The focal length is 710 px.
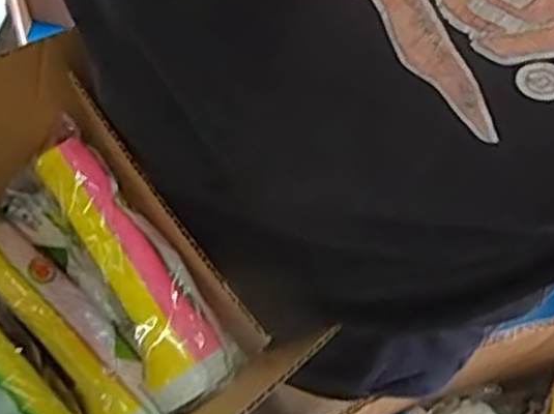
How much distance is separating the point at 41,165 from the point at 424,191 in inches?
9.09

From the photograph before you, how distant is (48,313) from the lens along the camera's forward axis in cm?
41.4

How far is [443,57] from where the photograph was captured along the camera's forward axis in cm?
19.6

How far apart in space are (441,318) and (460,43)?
0.181m

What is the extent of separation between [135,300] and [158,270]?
0.071 feet

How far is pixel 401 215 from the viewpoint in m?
0.256

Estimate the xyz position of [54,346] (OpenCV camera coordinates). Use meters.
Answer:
(-0.132, 0.082, 0.411)

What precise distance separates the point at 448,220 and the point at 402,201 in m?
0.018

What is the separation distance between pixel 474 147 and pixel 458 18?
70mm

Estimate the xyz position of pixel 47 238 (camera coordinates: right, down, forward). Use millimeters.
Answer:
(-144, 20, 436)

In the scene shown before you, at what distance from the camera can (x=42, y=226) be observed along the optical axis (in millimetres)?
434

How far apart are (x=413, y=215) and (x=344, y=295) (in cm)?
10.1

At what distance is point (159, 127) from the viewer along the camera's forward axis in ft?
0.951

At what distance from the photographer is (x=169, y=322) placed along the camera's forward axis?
386 millimetres

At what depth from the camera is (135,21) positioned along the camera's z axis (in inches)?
10.65

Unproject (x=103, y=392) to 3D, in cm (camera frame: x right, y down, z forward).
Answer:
(-10.2, 10.9, 41.0)

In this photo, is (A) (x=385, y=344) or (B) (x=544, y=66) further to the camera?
(A) (x=385, y=344)

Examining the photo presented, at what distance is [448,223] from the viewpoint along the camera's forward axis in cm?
25.2

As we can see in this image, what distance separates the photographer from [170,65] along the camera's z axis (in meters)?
0.265
